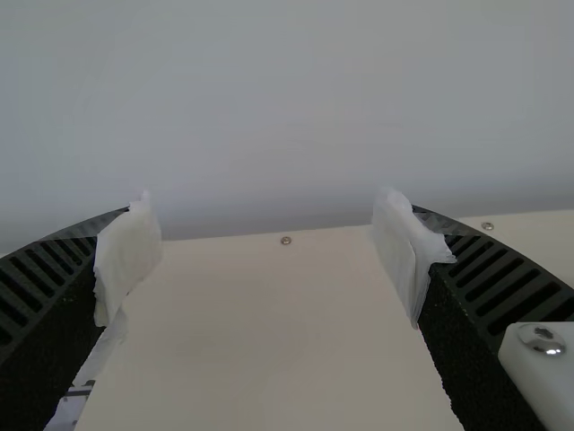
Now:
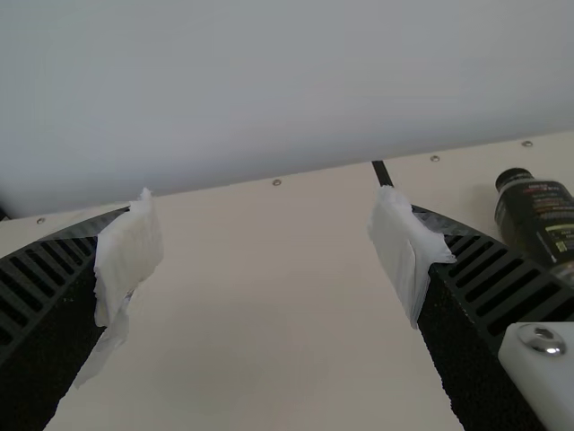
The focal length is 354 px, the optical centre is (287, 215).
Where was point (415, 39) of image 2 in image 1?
[480, 78]
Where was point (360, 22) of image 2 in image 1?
[411, 53]
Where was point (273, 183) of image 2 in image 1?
[282, 241]
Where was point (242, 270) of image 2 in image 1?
[237, 379]
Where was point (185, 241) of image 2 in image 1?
[166, 319]
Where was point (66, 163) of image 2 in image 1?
[30, 197]
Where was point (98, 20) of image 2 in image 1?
[67, 29]
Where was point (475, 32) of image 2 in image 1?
[559, 74]
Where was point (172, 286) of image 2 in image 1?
[143, 394]
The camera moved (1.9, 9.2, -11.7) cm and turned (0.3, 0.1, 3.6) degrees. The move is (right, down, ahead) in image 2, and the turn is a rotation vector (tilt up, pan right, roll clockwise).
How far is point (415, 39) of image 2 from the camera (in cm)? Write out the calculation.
Same point in image 1: (480, 78)
Lens distortion: small
Corrected for the turn = (480, 78) rotated by (-0.3, -0.1, -3.6) degrees = (470, 68)
Shift in x = 470 − 415 = 55 px
Pixels from centre = 470 − 287 = 183 px
Depth = (focal length × move right − pixels from centre × move ahead) ÷ shift = (354 × 1.9 − 183 × (-11.7)) ÷ 55 = (672.6 − (-2141.1)) ÷ 55 = 2813.7 ÷ 55 = 51.2 cm
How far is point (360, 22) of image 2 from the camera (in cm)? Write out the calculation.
Same point in image 1: (411, 53)
Lens distortion: small
Corrected for the turn = (411, 53) rotated by (-0.3, -0.1, -3.6) degrees = (400, 48)
Shift in x = 400 − 360 = 40 px
Pixels from centre = 400 − 287 = 113 px
Depth = (focal length × move right − pixels from centre × move ahead) ÷ shift = (354 × 1.9 − 113 × (-11.7)) ÷ 40 = (672.6 − (-1322.1)) ÷ 40 = 1994.7 ÷ 40 = 49.9 cm
